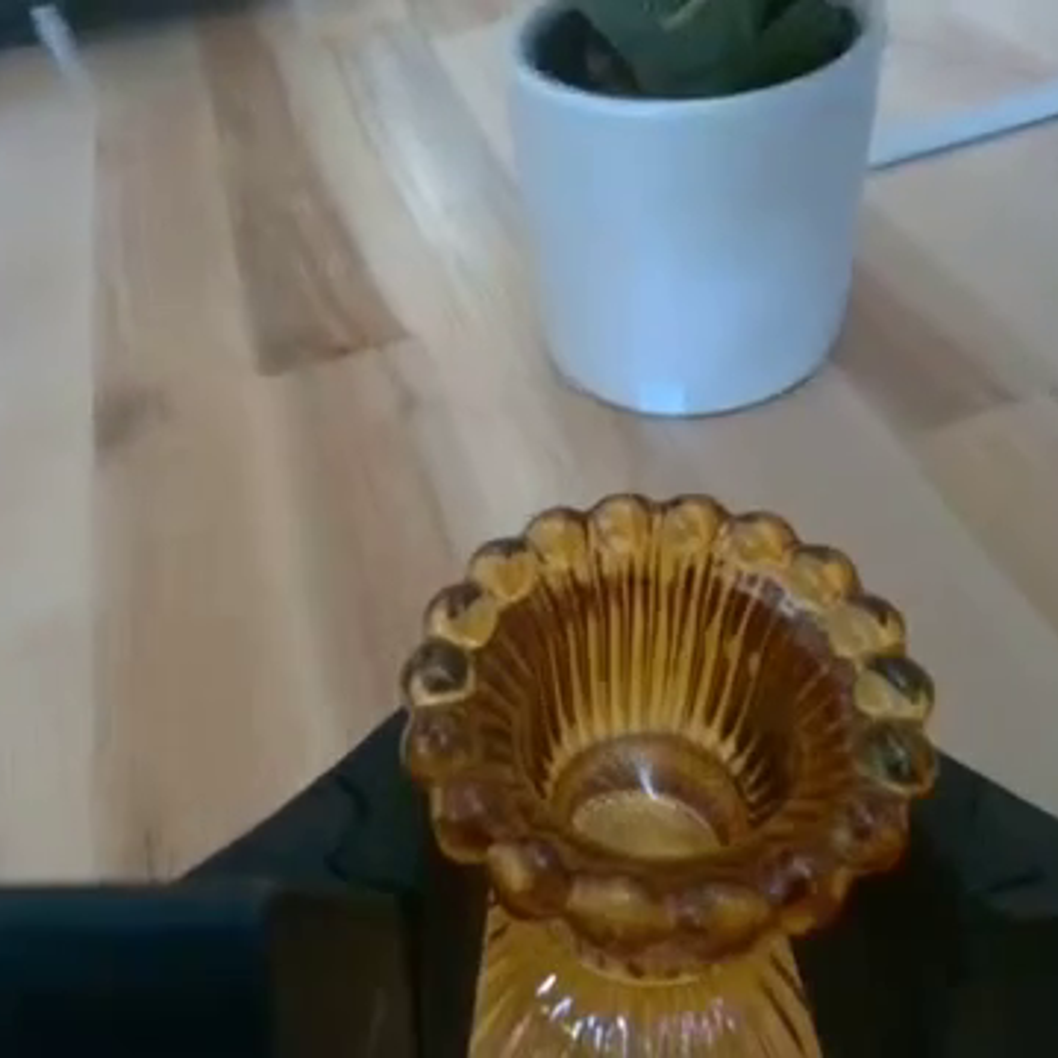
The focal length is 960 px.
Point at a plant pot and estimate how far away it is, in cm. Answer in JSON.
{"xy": [689, 192], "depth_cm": 17.4}
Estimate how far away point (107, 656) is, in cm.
19.4
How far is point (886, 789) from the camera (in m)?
0.068
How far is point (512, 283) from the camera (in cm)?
25.9
